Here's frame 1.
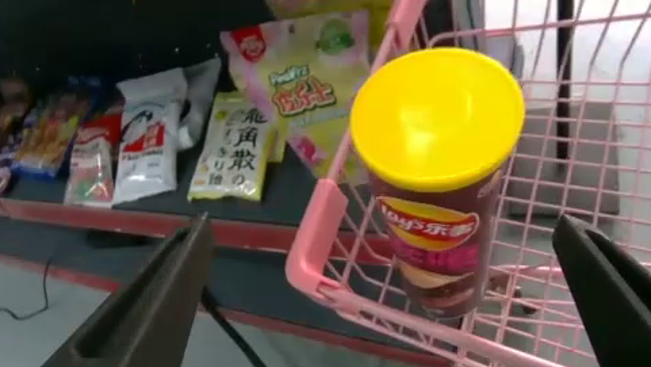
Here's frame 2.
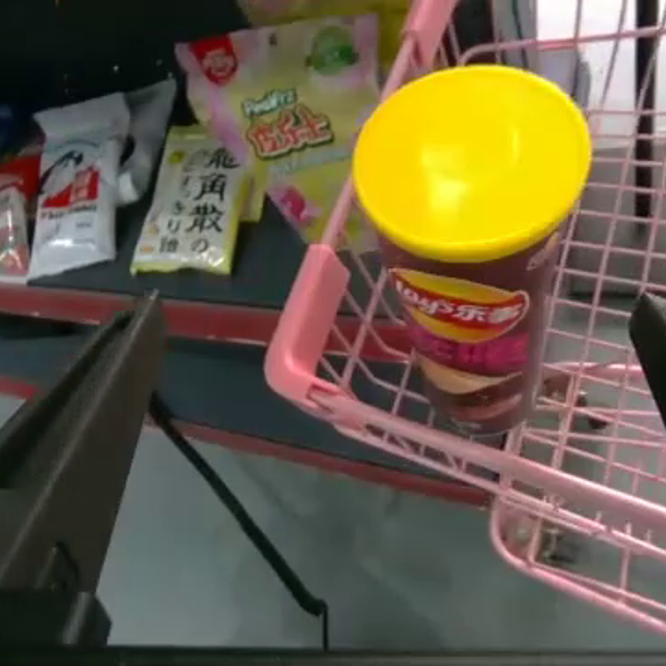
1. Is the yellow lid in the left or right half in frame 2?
right
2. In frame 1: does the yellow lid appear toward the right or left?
right
